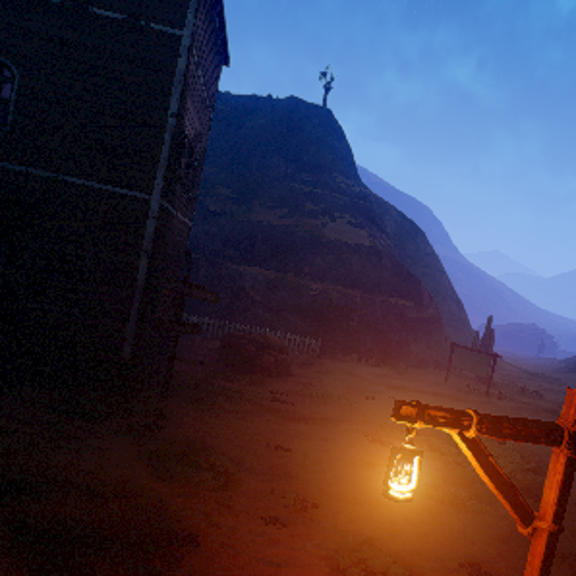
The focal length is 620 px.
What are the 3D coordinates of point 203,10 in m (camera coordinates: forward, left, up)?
(17.17, 2.14, 7.27)

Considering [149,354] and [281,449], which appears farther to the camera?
[149,354]

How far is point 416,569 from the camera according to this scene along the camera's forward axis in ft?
28.8

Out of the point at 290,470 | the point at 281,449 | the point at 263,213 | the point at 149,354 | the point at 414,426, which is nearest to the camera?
the point at 414,426

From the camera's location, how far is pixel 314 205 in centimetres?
4687

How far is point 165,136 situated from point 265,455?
807 centimetres

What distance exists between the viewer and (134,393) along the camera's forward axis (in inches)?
636

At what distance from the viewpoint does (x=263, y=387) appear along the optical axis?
2060cm

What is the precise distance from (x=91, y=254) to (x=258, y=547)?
371 inches

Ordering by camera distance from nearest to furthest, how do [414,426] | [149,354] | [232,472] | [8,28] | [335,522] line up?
[414,426] → [335,522] → [232,472] → [8,28] → [149,354]

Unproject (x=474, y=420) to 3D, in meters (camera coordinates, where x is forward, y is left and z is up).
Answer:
(4.49, -1.41, -1.00)

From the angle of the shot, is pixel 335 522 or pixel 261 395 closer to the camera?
pixel 335 522

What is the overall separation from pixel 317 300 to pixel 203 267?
6.58 m

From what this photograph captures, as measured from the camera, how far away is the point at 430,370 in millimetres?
36351

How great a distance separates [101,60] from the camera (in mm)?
15606

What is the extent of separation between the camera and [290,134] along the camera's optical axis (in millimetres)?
59857

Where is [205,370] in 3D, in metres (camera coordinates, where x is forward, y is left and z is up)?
(21.91, 2.82, -2.94)

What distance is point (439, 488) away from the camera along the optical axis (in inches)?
507

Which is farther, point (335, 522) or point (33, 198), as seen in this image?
point (33, 198)

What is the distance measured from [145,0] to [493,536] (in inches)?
560

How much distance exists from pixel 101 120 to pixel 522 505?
13.8 meters

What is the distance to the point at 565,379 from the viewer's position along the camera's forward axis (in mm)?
53152

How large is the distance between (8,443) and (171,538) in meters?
4.16
